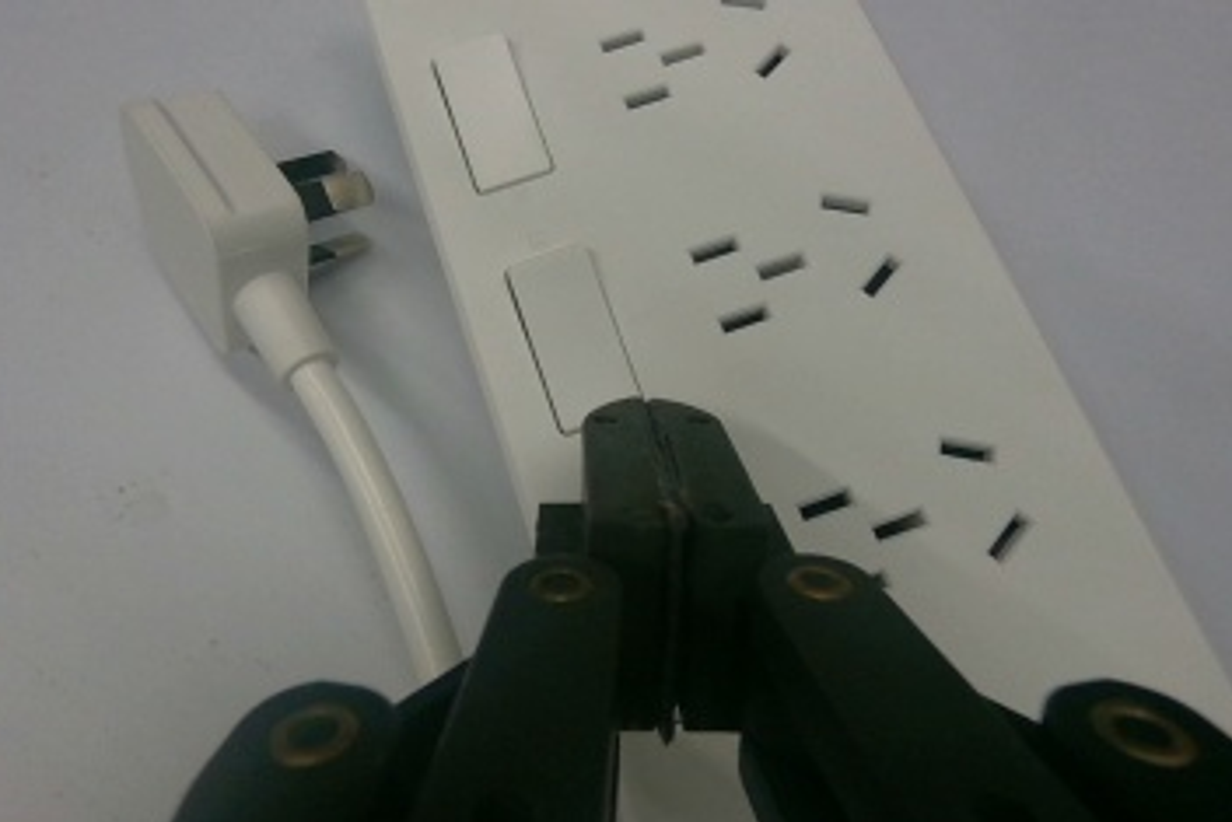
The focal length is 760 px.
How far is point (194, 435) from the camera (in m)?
0.146
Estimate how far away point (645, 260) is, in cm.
12.3
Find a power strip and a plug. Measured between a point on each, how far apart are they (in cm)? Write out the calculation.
Power strip: pixel (712, 239), depth ≈ 12.3 cm
Plug: pixel (229, 201), depth ≈ 11.9 cm
Offset in the image plane ≈ 7.7 cm
Depth offset = 12.3 - 11.9 = 0.4 cm
Straight-line distance = √(offset in the image plane² + depth offset²) = √(7.7² + 0.4²) = 7.7 cm
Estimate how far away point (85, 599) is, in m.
0.138
